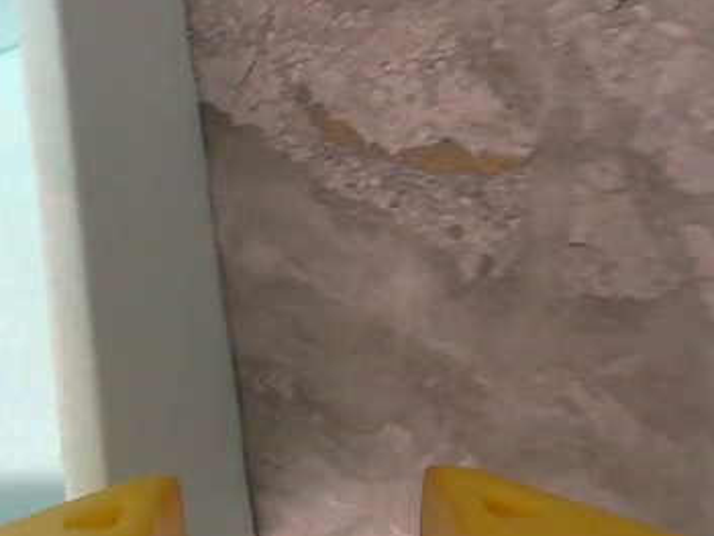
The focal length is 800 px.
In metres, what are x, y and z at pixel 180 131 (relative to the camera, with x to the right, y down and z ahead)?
(-0.030, -0.023, 0.131)

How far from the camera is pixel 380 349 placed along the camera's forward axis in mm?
129

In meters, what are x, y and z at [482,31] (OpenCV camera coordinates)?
(0.019, -0.036, 0.121)

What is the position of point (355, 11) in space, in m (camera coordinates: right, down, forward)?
(0.000, -0.042, 0.128)

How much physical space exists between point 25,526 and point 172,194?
0.061 m

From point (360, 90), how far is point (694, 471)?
0.074m

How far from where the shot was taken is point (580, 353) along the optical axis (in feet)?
0.387

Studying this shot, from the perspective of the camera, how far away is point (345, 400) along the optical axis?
0.132 metres

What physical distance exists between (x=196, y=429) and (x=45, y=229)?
4.1cm

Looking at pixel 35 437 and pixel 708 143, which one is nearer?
pixel 708 143

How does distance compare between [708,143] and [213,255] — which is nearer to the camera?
[708,143]

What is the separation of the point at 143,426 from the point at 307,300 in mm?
36

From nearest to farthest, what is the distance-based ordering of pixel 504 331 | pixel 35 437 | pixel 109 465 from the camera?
pixel 109 465 < pixel 504 331 < pixel 35 437

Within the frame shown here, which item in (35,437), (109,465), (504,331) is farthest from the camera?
(35,437)

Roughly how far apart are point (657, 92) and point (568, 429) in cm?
4.9

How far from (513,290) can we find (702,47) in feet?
0.140

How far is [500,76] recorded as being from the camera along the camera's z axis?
12.0 centimetres

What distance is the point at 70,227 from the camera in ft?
0.329

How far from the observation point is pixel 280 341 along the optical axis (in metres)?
0.136

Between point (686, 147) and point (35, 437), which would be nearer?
point (686, 147)

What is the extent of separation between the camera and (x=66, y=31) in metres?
0.102

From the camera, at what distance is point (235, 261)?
13.8 centimetres

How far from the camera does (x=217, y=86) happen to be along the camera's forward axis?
0.138 meters
